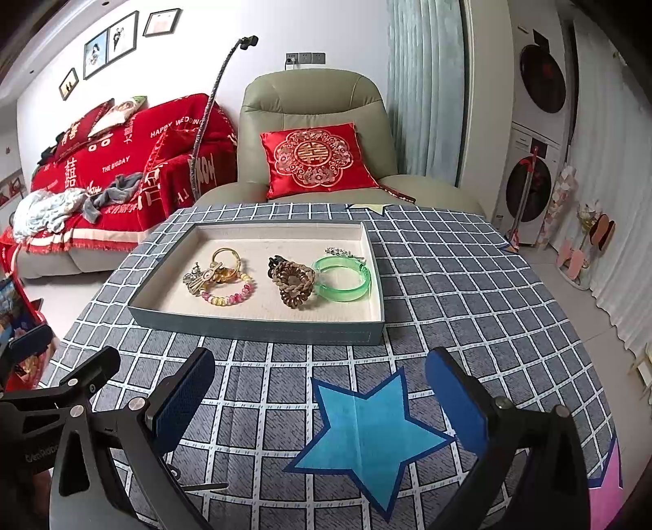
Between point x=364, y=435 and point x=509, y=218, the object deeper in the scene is point x=509, y=218.
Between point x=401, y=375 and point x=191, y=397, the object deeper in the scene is point x=401, y=375.
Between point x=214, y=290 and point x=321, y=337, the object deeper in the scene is point x=214, y=290.
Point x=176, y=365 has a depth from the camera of 217 millimeters.
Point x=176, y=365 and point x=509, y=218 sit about 1888 millimeters from each other.
